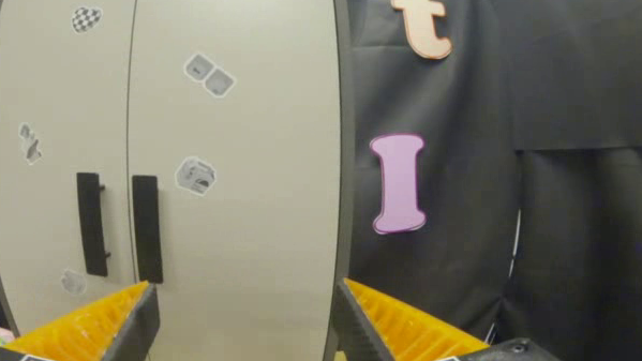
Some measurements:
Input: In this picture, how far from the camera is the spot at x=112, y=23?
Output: About 13.2 inches.
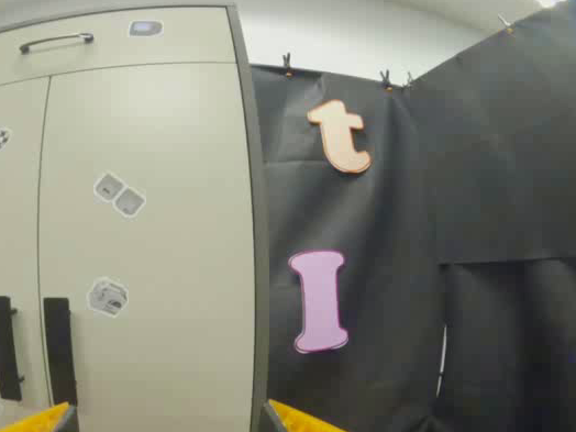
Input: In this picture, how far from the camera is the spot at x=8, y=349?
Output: About 10.5 inches.
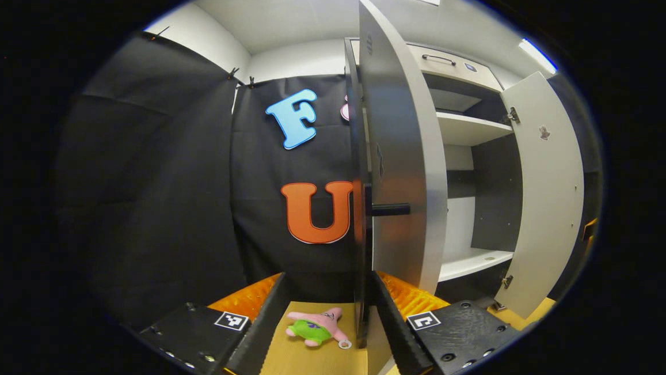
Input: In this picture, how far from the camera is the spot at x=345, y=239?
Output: About 28.4 inches.
